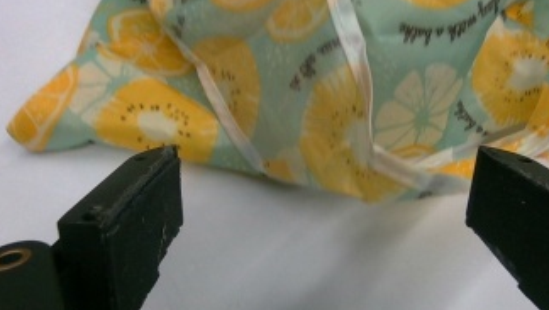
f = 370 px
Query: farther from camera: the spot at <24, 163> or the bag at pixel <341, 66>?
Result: It would be the spot at <24, 163>.
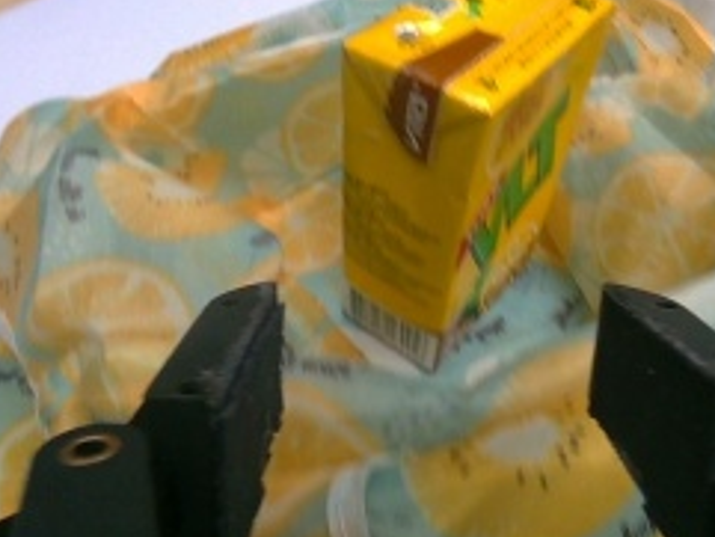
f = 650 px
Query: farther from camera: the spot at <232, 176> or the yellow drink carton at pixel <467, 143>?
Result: It would be the spot at <232, 176>.
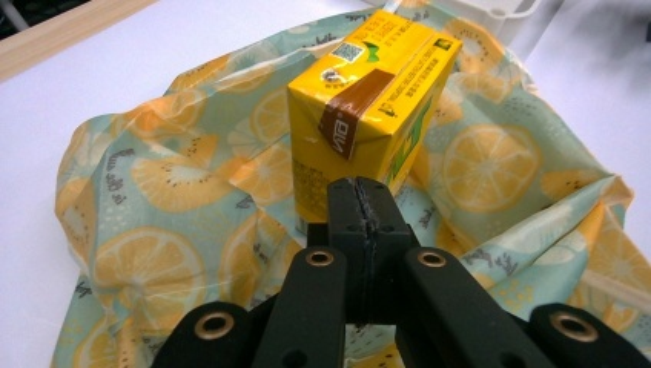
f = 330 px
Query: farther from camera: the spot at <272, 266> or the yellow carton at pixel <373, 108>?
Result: It would be the spot at <272, 266>.
